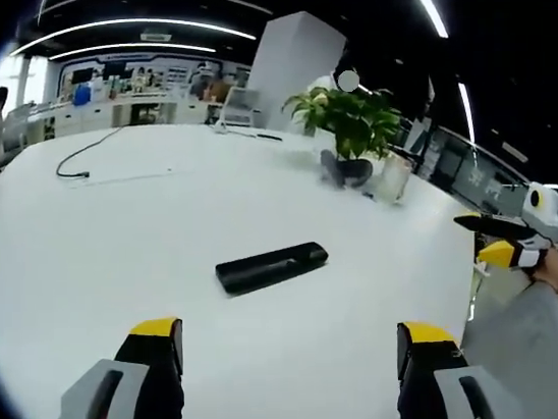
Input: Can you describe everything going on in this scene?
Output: A gripper with two dark, yellow-tipped fingers points toward a black oblong object on a white table. Farther back are a leafy green plant, a dark cable and a few other items, and at the right edge a hand is near another device with yellow and black parts. The background shows a large room with a dark ceiling, bright strip lights and cluttered counters.
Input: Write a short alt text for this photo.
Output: A wide-angle view from a gripper with yellow-tipped fingers, facing a black oblong object on a white table with a leafy plant behind it.
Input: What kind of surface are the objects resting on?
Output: They are resting on a smooth white tabletop in a large indoor room.
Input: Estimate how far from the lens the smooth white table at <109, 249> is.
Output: Approx. 209 millimetres.
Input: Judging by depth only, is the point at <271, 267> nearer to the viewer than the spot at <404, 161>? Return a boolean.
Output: True
